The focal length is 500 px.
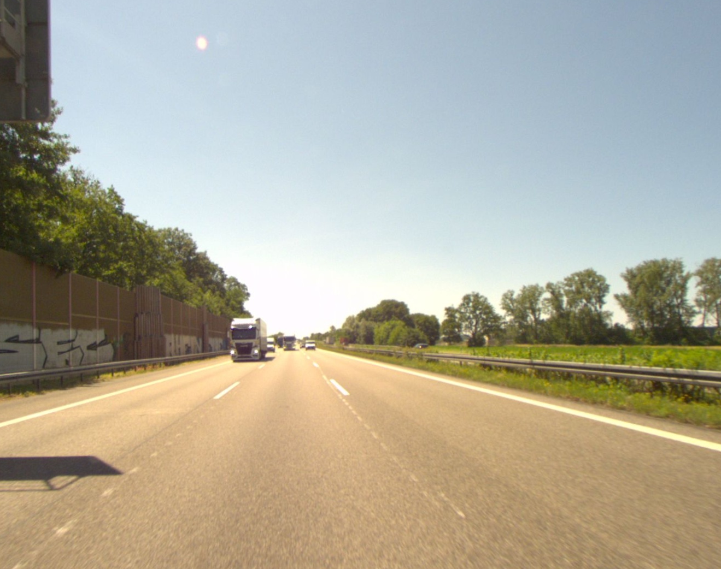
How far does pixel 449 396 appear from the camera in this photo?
561 inches

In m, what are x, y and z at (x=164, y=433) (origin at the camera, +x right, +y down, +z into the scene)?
(-3.71, 2.80, 8.69)

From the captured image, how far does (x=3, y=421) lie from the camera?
404 inches

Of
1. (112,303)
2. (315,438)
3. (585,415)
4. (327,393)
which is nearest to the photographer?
(315,438)

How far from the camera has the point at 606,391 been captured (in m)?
12.6

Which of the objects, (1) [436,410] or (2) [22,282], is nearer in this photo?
(1) [436,410]

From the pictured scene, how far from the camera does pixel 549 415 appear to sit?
1075 cm

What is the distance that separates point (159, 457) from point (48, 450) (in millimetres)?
2160

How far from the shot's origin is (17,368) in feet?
67.6

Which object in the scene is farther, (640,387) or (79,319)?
(79,319)

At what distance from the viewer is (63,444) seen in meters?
7.56

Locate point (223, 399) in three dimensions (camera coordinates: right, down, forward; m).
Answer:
(-4.16, 3.45, 14.19)

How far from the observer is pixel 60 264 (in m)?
24.3

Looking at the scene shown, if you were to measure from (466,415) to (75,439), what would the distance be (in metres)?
7.77

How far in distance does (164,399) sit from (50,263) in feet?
44.3

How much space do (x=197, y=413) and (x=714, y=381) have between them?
10.6 meters

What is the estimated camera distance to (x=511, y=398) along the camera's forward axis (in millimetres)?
13425

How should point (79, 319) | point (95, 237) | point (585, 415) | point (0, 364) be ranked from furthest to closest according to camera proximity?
point (95, 237)
point (79, 319)
point (0, 364)
point (585, 415)

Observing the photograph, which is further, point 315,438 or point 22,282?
point 22,282

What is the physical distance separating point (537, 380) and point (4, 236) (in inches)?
1093

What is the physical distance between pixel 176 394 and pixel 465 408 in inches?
375

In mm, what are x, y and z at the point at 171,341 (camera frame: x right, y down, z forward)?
(-17407, 5182, 43341)

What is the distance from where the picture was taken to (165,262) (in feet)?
193
